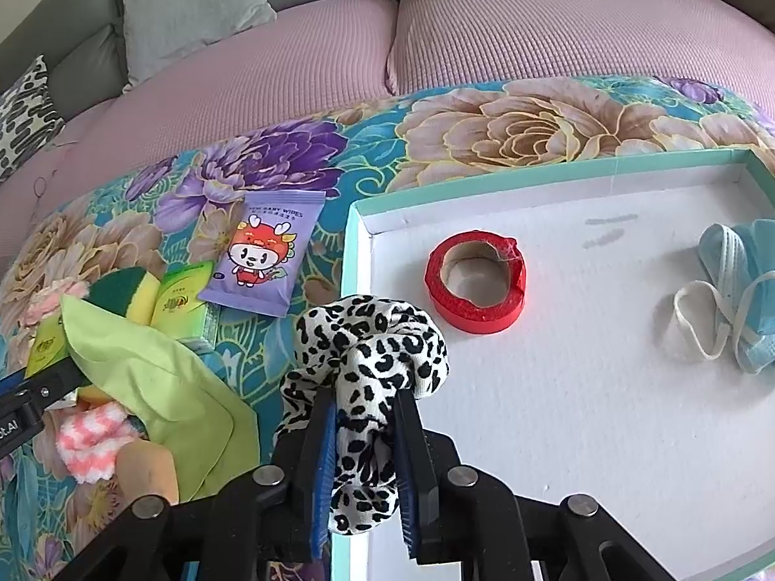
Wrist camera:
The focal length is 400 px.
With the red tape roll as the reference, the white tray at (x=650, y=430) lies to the right in the picture.
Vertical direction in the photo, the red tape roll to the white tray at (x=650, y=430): down.
